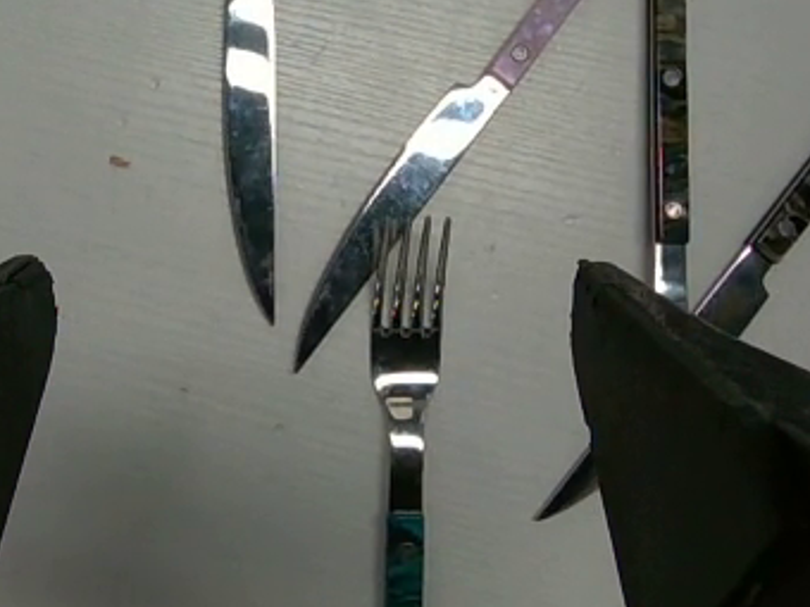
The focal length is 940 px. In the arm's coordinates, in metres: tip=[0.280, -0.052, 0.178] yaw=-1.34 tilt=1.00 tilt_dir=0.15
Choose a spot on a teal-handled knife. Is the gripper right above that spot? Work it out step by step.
Teal-handled knife: pixel (248, 48)
Spot straight below the gripper: (270, 282)
Offset right in the image ≈ -0.009 m
Offset up in the image ≈ 0.080 m
Image right, in the arm's axes = (cos(yaw), sin(yaw)) = (cos(-1.34), sin(-1.34)) = (0.229, -0.973)
Image up, in the arm's axes = (-sin(yaw), cos(yaw)) = (0.973, 0.229)
Move = offset right × image right + offset up × image up = -0.009 × (0.229, -0.973) + 0.080 × (0.973, 0.229) = (0.076, 0.027) m
Goal = tip + move = (0.280, -0.052) + (0.076, 0.027) = (0.356, -0.025) m
Length of the move = √(0.076² + 0.027²) = 0.081 m
Lined up (within 0.02 m)? 0.081 ≥ 0.02, so no
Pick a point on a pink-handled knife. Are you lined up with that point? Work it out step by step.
Pink-handled knife: pixel (503, 84)
Spot straight below the gripper: (270, 282)
Offset right in the image ≈ 0.080 m
Offset up in the image ≈ 0.070 m
Image right, in the arm's axes = (cos(yaw), sin(yaw)) = (cos(-1.34), sin(-1.34)) = (0.229, -0.973)
Image up, in the arm's axes = (-sin(yaw), cos(yaw)) = (0.973, 0.229)
Move = offset right × image right + offset up × image up = 0.080 × (0.229, -0.973) + 0.070 × (0.973, 0.229) = (0.086, -0.062) m
Goal = tip + move = (0.280, -0.052) + (0.086, -0.062) = (0.366, -0.114) m
Length of the move = √(0.086² + (-0.062)²) = 0.106 m
Lined up (within 0.02 m)? 0.106 ≥ 0.02, so no
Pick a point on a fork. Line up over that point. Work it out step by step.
Fork: pixel (408, 384)
Spot straight below the gripper: (270, 282)
Offset right in the image ≈ 0.047 m
Offset up in the image ≈ -0.034 m
Image right, in the arm's axes = (cos(yaw), sin(yaw)) = (cos(-1.34), sin(-1.34)) = (0.229, -0.973)
Image up, in the arm's axes = (-sin(yaw), cos(yaw)) = (0.973, 0.229)
Move = offset right × image right + offset up × image up = 0.047 × (0.229, -0.973) + (-0.034) × (0.973, 0.229) = (-0.022, -0.054) m
Goal = tip + move = (0.280, -0.052) + (-0.022, -0.054) = (0.258, -0.106) m
Length of the move = √((-0.022)² + (-0.054)²) = 0.058 m
Lined up to begin with (within 0.02 m)? 0.058 ≥ 0.02, so no
